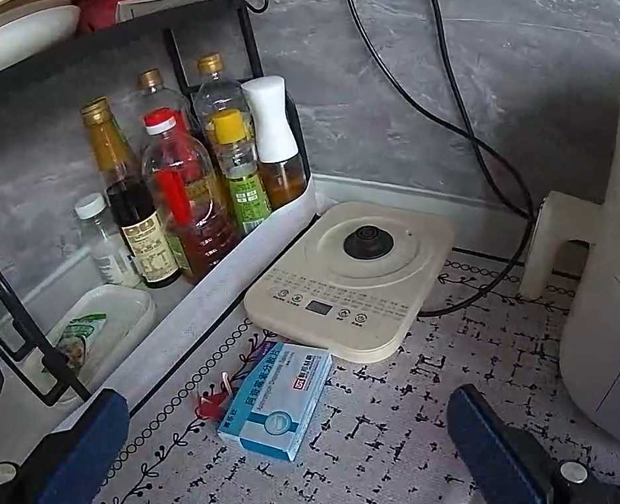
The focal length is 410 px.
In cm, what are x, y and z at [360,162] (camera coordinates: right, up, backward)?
(6.6, 11.7, -51.9)

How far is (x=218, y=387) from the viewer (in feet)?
1.191

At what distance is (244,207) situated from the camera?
49.3 cm

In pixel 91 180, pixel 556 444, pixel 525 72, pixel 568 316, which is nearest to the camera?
pixel 556 444

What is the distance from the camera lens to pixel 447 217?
0.473 meters

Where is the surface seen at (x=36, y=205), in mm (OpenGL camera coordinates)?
(-354, 65, -438)

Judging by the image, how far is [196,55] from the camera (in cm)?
53.9

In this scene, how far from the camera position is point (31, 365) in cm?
39.2

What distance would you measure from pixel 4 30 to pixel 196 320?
34.6cm

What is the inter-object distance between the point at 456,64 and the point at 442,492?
39.5 centimetres

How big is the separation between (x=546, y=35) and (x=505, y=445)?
1.256ft

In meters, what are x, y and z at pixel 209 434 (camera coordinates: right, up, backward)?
(-0.087, -0.160, -0.322)

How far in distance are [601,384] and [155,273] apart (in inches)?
19.46

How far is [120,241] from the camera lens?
486 mm

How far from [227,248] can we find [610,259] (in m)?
0.403

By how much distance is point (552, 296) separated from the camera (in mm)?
378

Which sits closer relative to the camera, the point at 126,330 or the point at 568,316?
the point at 568,316

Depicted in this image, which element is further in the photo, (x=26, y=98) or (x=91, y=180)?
(x=91, y=180)

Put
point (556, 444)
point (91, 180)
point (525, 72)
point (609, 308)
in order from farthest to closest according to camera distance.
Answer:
point (91, 180) → point (525, 72) → point (556, 444) → point (609, 308)

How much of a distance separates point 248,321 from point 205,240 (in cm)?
10.9

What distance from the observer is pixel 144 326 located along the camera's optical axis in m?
0.433

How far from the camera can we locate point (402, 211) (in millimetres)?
499

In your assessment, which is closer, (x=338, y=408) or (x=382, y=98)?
(x=338, y=408)
